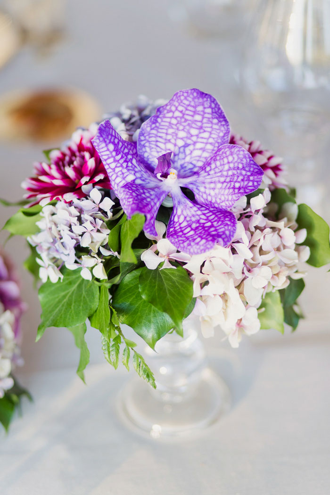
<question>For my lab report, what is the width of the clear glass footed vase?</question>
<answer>7.1 cm, roughly.</answer>
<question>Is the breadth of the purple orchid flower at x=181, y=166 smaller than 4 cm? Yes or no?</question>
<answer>No.</answer>
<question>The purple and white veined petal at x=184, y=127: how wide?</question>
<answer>roughly 5.1 cm</answer>
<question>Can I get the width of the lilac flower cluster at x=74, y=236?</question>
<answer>Close to 5.9 cm.</answer>
